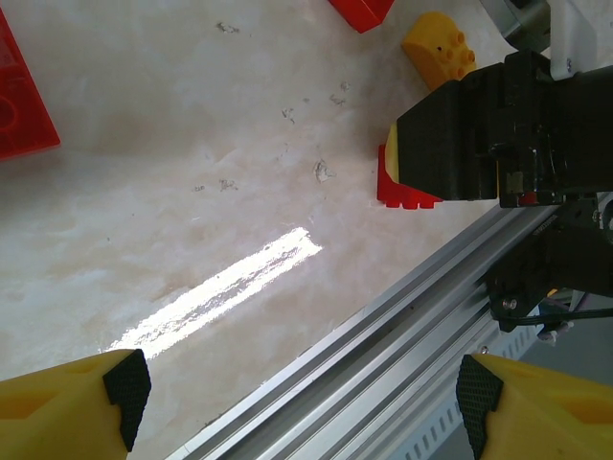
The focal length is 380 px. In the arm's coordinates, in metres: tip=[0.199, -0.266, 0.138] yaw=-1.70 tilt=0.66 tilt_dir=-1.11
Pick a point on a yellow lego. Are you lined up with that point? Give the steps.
Yellow lego: pixel (440, 43)
Spot straight below the gripper: (174, 276)
Error right in the image: about 0.173 m
Error up in the image: about 0.144 m
Image right, in the arm's axes = (cos(yaw), sin(yaw)) = (cos(-1.70), sin(-1.70)) = (-0.129, -0.992)
Image up, in the arm's axes = (-sin(yaw), cos(yaw)) = (0.992, -0.129)
Move = error right * image right + error up * image up = 0.173 * (-0.129, -0.992) + 0.144 * (0.992, -0.129) = (0.121, -0.190) m
New position = tip + move = (0.199, -0.266) + (0.121, -0.190) = (0.320, -0.456) m
Length of the move = sqrt(0.121^2 + (-0.190)^2) = 0.225 m
Lined up (within 0.02 m)? 0.225 >= 0.02, so no
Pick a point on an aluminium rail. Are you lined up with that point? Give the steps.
Aluminium rail: pixel (402, 327)
Spot straight below the gripper: (174, 276)
Error right in the image: about 0.174 m
Error up in the image: about -0.061 m
Image right, in the arm's axes = (cos(yaw), sin(yaw)) = (cos(-1.70), sin(-1.70)) = (-0.129, -0.992)
Image up, in the arm's axes = (-sin(yaw), cos(yaw)) = (0.992, -0.129)
Move = error right * image right + error up * image up = 0.174 * (-0.129, -0.992) + (-0.061) * (0.992, -0.129) = (-0.083, -0.165) m
New position = tip + move = (0.199, -0.266) + (-0.083, -0.165) = (0.116, -0.431) m
Length of the move = sqrt((-0.083)^2 + (-0.165)^2) = 0.185 m
Lined up (within 0.02 m)? 0.185 >= 0.02, so no
